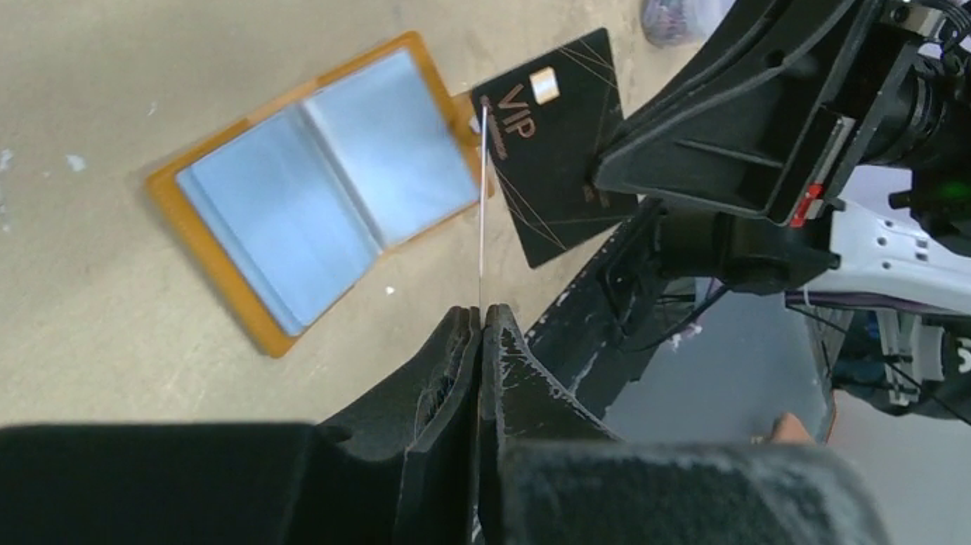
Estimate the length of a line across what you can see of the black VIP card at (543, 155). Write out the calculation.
True size ≈ 4.8 cm
Opposite edges: (496, 171), (613, 133)
Apparent size = √((613 - 496)² + (171 - 133)²) = 123 px
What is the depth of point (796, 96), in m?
0.239
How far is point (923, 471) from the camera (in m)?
2.536
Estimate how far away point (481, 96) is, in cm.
20.0
